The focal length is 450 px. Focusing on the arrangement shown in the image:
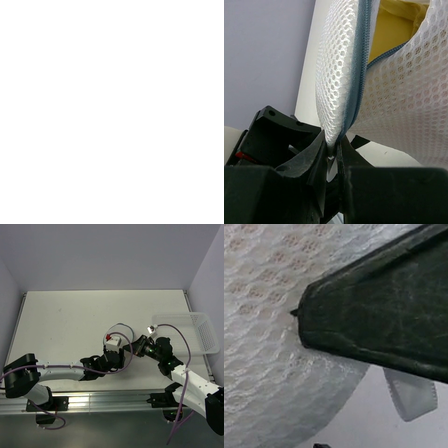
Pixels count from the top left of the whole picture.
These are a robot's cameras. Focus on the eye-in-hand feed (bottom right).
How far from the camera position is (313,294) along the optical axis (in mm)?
94

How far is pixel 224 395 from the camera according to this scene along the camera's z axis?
92 millimetres

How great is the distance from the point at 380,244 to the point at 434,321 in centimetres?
2.0

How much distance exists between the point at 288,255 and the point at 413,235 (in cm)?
2.5

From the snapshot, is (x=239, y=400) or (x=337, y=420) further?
(x=337, y=420)

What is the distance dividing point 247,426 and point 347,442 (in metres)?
0.171

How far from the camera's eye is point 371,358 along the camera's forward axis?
0.314 feet

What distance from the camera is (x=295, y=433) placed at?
0.345 feet

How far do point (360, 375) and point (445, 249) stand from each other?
0.032 m

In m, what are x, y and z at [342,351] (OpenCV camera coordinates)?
(0.001, 0.003, 0.095)

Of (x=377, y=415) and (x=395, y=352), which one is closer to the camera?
(x=395, y=352)

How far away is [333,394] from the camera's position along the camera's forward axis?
4.13 inches

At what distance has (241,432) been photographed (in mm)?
97

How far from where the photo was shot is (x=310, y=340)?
0.095 m

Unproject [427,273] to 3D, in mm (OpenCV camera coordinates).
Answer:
(18, -12, 96)

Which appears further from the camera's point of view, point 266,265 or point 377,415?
point 377,415

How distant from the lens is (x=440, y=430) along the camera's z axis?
289 mm

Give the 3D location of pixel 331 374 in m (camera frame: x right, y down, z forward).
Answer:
(-0.001, 0.009, 0.102)

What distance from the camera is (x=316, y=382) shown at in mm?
100
